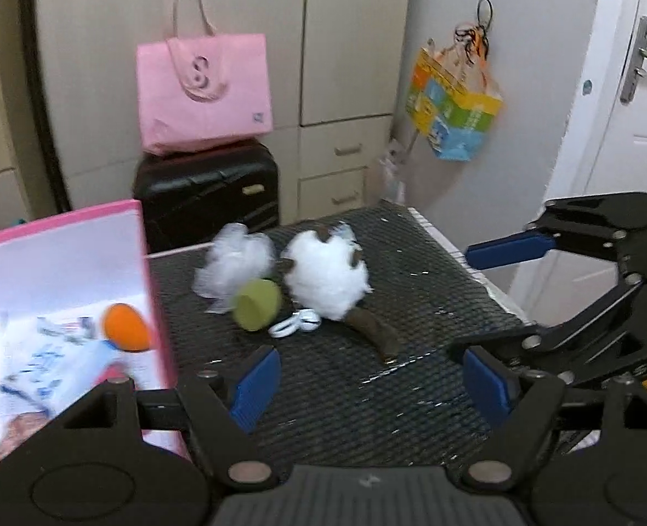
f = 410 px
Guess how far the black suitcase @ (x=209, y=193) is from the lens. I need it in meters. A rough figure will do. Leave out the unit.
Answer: 0.91
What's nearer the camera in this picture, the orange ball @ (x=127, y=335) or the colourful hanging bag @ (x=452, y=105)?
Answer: orange ball
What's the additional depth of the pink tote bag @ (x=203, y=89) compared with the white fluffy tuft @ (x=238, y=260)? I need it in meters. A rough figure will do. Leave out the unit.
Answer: 0.48
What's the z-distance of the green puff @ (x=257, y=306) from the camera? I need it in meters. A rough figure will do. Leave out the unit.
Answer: 0.36
